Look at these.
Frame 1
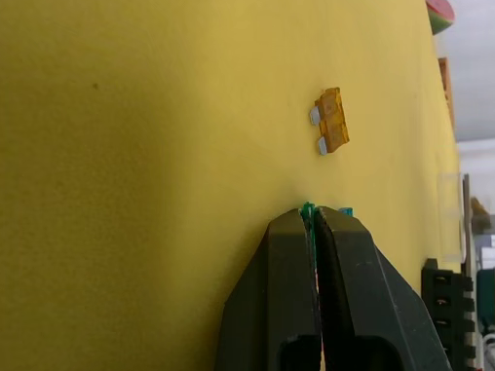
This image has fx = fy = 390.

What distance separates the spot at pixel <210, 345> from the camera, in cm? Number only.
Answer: 7.4
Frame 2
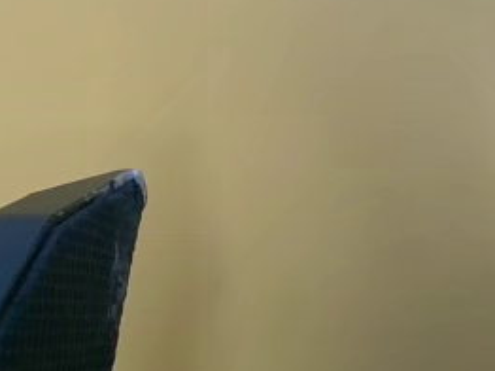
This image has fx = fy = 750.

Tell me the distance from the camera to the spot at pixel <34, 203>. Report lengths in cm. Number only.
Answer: 8.4
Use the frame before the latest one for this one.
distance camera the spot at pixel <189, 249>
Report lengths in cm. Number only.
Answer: 7.2
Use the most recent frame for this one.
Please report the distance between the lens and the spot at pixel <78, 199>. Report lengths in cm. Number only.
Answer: 8.4
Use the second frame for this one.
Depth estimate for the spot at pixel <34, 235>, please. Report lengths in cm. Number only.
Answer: 7.4
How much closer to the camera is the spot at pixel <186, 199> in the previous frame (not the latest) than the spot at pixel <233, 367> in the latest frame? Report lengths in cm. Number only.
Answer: 5.8
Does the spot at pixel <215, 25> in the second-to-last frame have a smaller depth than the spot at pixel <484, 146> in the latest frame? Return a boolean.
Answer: True
